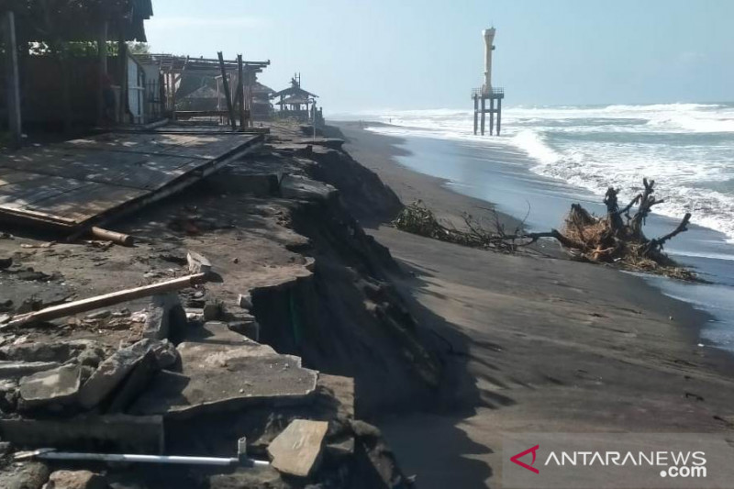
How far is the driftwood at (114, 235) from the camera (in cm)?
769.9
